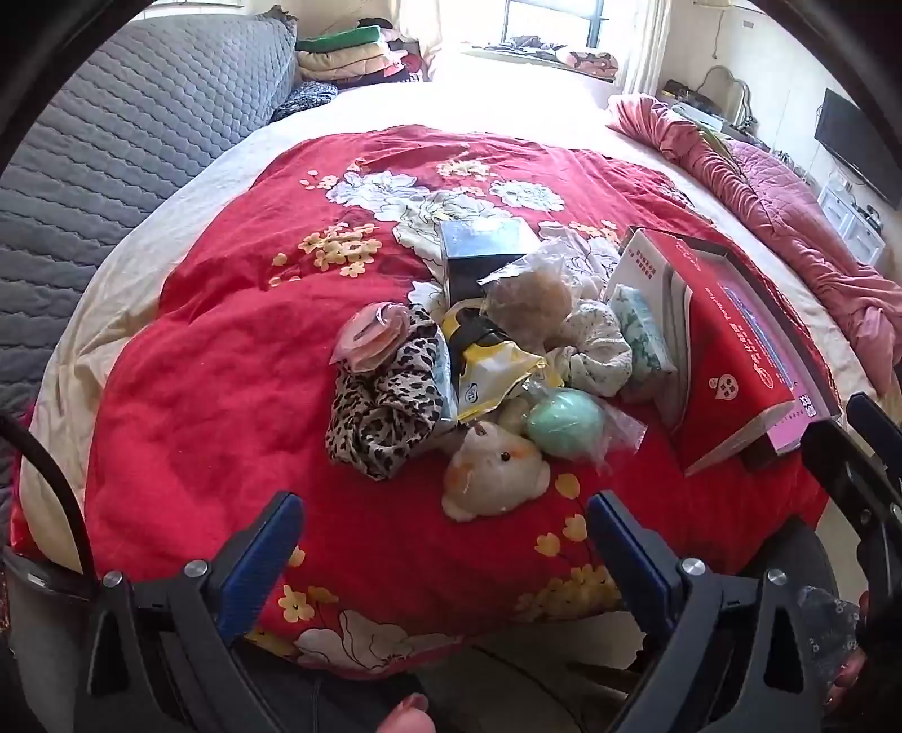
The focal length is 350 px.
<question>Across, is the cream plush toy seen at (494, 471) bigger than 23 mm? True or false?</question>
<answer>True.</answer>
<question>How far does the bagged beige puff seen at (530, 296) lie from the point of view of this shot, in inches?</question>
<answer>8.1</answer>
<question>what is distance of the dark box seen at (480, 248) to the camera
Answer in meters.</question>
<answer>0.232</answer>
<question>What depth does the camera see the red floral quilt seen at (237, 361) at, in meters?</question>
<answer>0.232</answer>
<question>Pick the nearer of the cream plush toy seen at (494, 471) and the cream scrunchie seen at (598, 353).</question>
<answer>cream plush toy</answer>
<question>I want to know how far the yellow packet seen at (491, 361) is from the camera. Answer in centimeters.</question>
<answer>19.2</answer>
